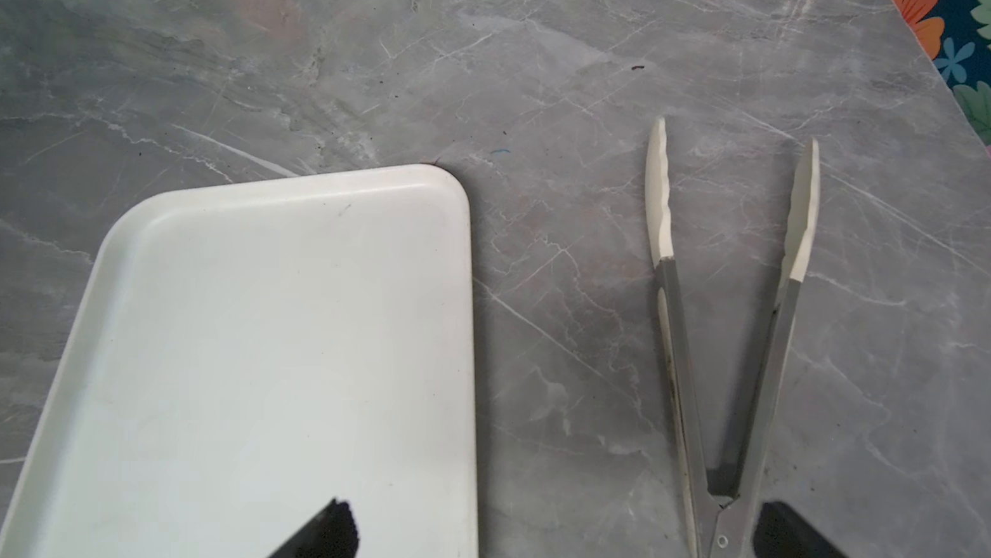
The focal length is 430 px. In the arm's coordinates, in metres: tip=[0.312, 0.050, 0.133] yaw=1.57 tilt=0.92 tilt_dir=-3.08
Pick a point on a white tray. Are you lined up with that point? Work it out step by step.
White tray: pixel (264, 381)
Spot straight below the gripper: (567, 510)
Gap right in the picture ≈ -0.162 m
Gap up in the picture ≈ 0.059 m
Picture right, in the arm's axes = (cos(yaw), sin(yaw)) = (cos(1.57), sin(1.57)) = (0.001, 1.000)
Picture up, in the arm's axes = (-sin(yaw), cos(yaw)) = (-1.000, 0.001)
Move = gap right * picture right + gap up * picture up = -0.162 * (0.001, 1.000) + 0.059 * (-1.000, 0.001) = (-0.059, -0.162) m
Target = tip + move = (0.312, 0.050) + (-0.059, -0.162) = (0.253, -0.112) m
Distance to move = sqrt((-0.059)^2 + (-0.162)^2) = 0.172 m
Lined up (within 0.02 m)? 0.172 >= 0.02, so no
